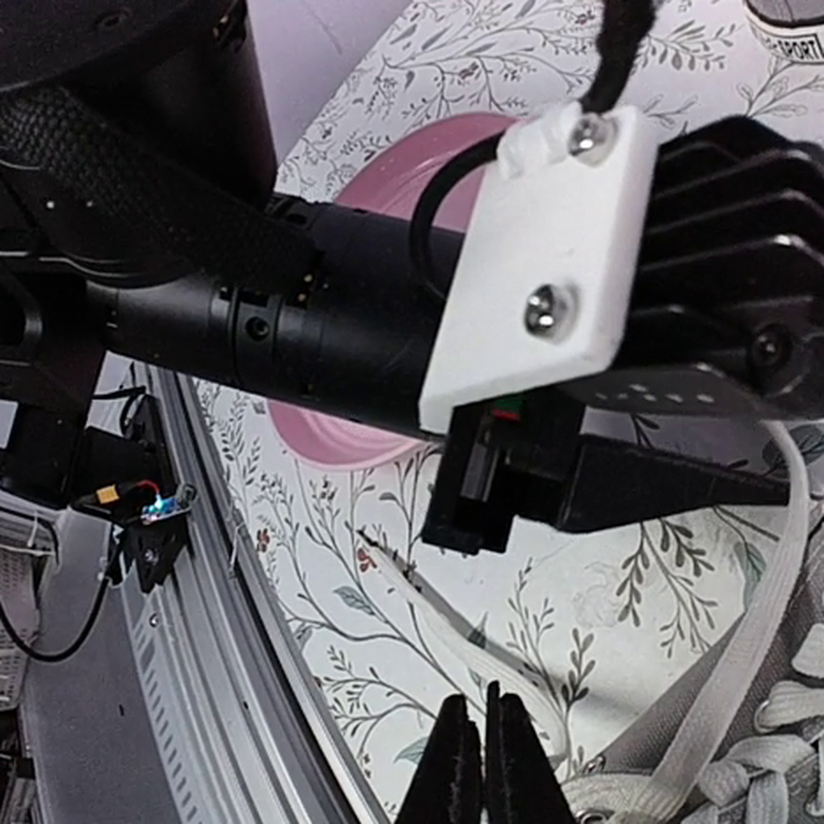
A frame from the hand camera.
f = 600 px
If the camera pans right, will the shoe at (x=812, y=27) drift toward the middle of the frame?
yes
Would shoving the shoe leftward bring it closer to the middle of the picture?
yes
